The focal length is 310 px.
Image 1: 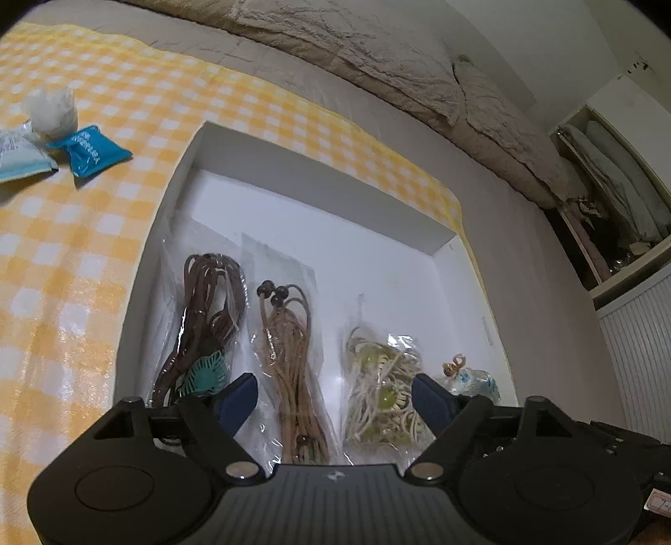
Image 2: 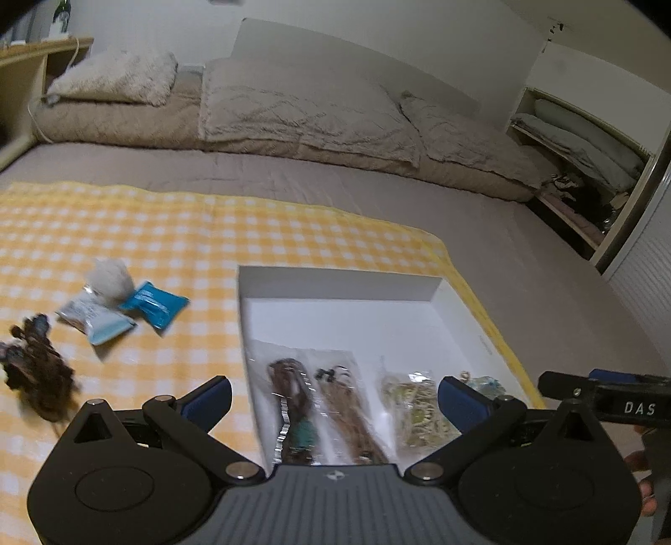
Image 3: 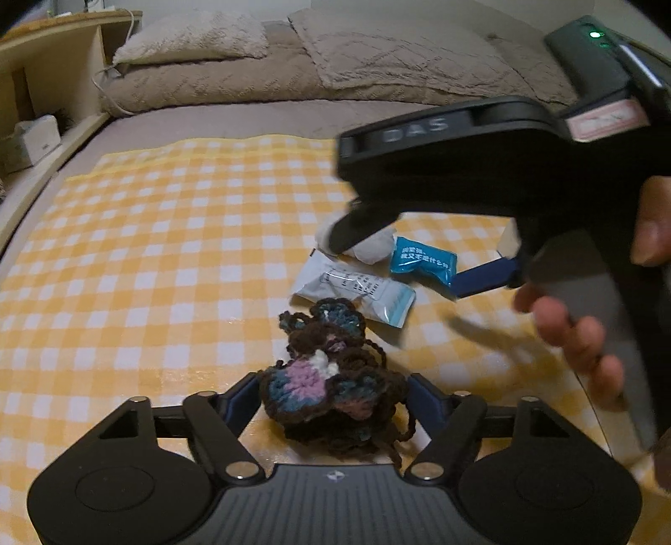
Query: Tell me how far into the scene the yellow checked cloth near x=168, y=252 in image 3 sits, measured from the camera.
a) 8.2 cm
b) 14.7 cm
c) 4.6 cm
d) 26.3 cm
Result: d
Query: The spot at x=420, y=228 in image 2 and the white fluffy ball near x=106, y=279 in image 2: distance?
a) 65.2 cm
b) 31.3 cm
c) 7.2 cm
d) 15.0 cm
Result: a
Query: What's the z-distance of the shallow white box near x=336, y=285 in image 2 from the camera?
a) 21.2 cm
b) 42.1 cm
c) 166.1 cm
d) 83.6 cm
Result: b
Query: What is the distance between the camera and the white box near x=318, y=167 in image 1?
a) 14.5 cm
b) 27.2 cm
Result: b
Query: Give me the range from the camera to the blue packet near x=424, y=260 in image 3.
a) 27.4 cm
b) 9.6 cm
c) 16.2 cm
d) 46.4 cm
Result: a
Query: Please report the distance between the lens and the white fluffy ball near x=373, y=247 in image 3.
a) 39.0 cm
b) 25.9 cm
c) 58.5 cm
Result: b
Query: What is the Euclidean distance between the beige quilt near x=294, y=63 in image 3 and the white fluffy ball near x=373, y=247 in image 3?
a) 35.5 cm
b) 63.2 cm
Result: b
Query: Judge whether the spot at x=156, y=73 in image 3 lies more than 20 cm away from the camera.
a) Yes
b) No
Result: a
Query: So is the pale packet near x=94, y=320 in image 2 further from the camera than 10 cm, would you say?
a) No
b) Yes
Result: b
